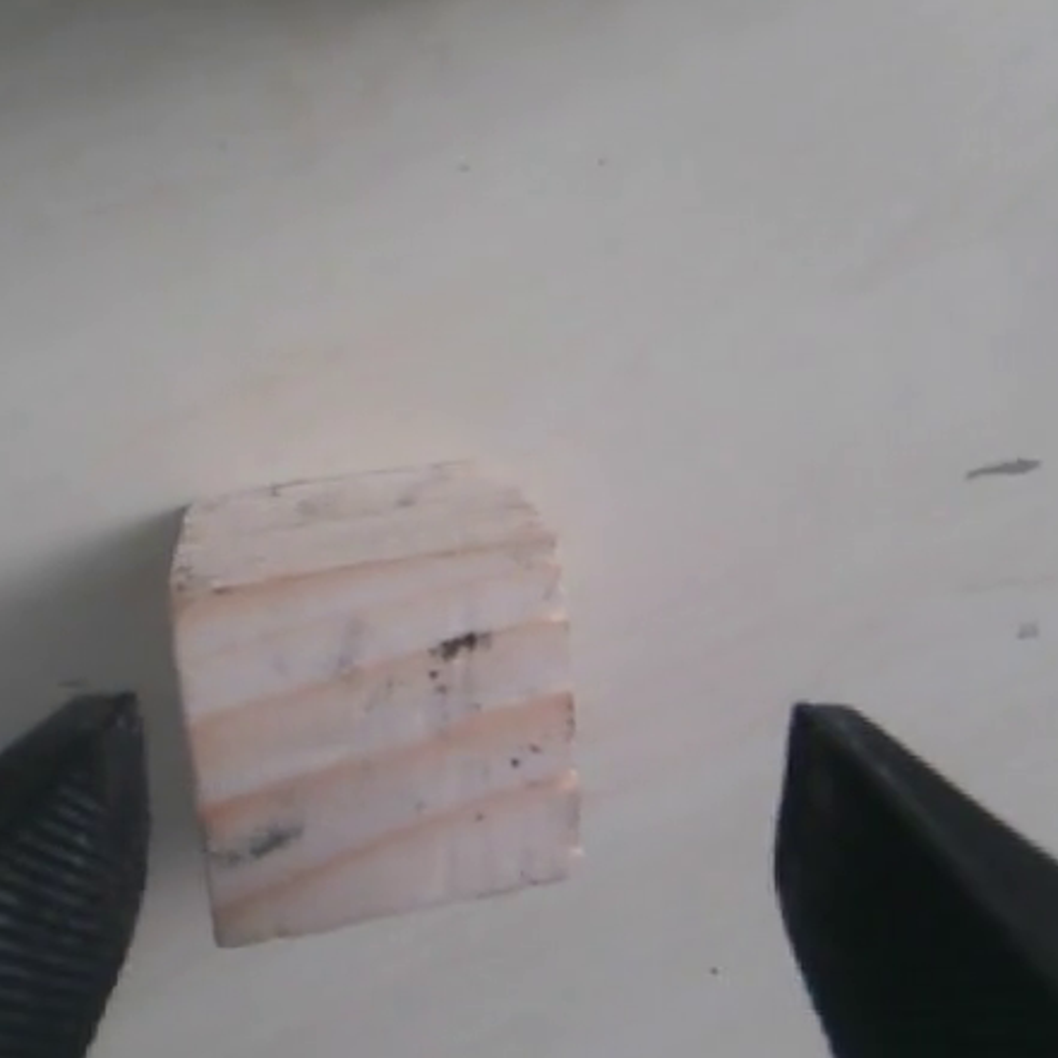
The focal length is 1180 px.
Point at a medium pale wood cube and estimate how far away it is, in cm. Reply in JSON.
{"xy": [370, 622], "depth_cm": 14.6}
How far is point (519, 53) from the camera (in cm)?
18.2
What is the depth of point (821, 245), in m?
0.196
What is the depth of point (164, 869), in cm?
20.0
